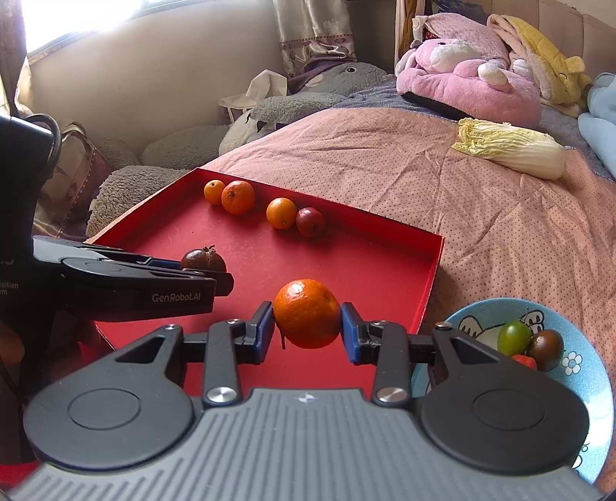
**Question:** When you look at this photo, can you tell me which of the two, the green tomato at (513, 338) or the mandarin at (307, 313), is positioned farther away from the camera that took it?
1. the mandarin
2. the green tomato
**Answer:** 2

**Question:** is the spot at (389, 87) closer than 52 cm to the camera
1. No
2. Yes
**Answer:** 1

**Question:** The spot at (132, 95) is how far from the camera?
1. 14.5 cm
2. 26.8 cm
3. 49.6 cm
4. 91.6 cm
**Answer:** 4

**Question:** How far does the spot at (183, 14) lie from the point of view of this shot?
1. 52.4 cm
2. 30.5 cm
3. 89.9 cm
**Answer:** 3

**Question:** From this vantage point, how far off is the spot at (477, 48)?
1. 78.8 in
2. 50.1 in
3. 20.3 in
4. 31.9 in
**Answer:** 4

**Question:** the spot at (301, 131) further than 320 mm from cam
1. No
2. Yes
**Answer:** 2

